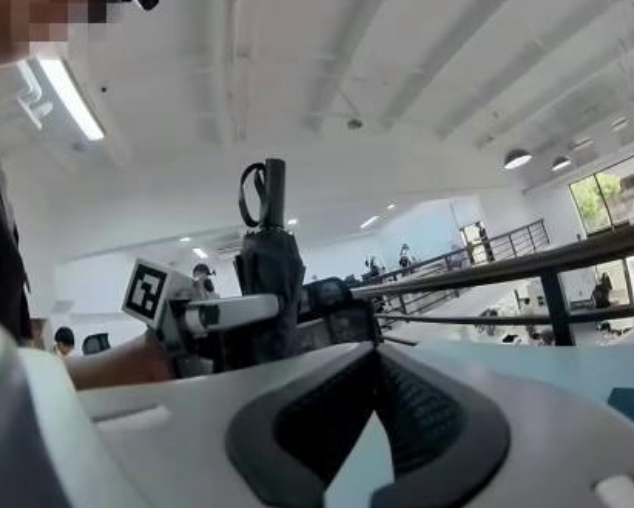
Pixel (364, 181) lies at roughly 419 cm from the camera.
Pixel (222, 102) and pixel (171, 218) differ in depth, and the closer of them is pixel (222, 102).
As far as I can tell, pixel (239, 74) is 217 cm from the camera.
The z-distance from the camera to pixel (267, 209) is 29 cm.
